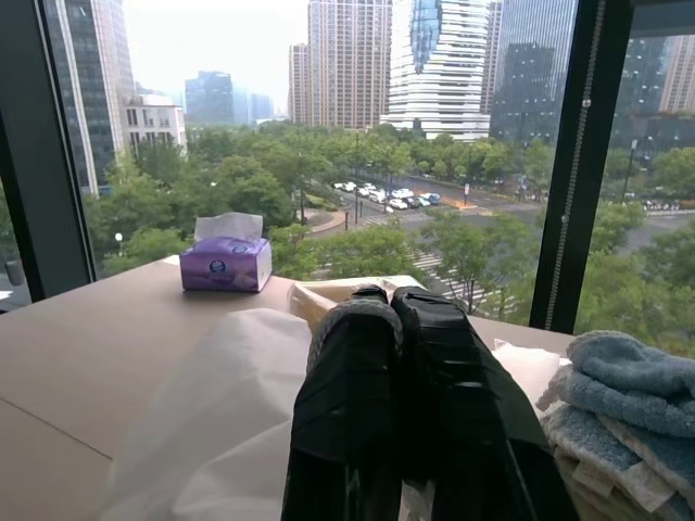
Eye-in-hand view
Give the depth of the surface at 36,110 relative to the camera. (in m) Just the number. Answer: 1.041
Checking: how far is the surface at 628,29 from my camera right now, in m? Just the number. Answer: 0.560
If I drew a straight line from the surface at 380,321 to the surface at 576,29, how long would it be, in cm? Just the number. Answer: 68.5
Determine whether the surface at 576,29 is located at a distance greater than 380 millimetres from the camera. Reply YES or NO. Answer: YES
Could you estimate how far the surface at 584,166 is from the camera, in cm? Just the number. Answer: 64.4
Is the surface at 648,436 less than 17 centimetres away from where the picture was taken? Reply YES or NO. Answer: NO
